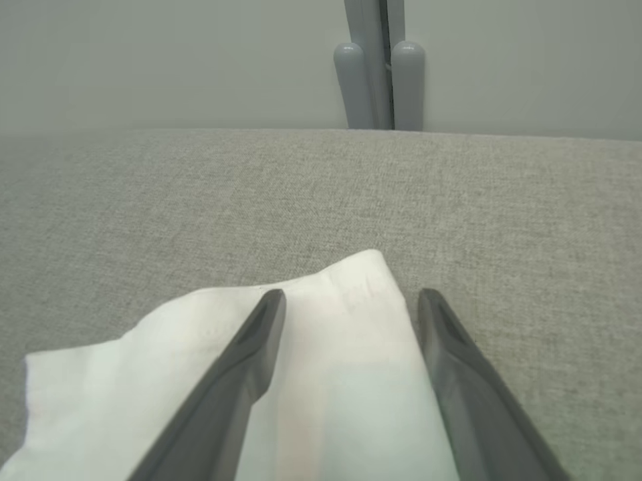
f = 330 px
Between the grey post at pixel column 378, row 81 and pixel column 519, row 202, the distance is 38.0 centimeters.
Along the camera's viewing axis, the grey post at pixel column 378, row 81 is 44.6 centimeters out.
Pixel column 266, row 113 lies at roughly 55.7 centimeters from the camera.
